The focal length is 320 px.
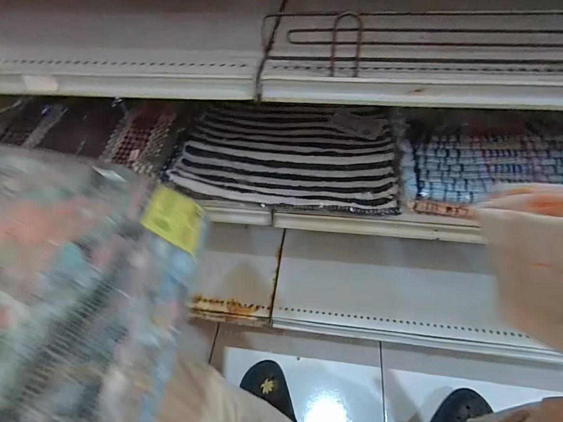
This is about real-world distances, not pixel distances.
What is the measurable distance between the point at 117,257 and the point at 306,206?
33.4 cm

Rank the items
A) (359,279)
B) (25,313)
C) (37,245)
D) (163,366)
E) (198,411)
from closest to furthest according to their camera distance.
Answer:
(25,313)
(37,245)
(163,366)
(198,411)
(359,279)

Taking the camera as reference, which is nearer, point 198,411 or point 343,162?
point 198,411

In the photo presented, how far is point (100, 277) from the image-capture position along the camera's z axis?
8.40 inches

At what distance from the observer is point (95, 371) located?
0.181m

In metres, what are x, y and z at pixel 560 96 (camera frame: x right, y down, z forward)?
(0.291, -0.120, 0.334)

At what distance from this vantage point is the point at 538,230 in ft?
0.845

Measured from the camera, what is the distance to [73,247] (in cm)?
20.7

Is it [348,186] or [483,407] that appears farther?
[483,407]

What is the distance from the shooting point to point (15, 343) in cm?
15.9

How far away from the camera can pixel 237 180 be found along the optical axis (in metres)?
0.555

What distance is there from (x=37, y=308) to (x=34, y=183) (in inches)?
3.95

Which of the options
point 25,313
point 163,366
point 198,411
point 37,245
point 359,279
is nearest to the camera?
point 25,313

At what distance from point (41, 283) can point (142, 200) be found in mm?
181

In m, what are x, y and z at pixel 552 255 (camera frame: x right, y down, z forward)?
(0.216, 0.035, 0.255)

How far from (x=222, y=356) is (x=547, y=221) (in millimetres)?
722

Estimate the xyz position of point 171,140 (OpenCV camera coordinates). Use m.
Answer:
(-0.199, -0.127, 0.579)

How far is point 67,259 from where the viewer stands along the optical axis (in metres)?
0.200

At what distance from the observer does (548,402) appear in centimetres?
34.7

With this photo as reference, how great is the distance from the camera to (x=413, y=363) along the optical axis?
0.735m

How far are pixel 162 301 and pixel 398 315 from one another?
521mm

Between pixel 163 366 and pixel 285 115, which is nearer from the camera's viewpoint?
pixel 163 366

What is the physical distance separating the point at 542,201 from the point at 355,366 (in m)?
0.613
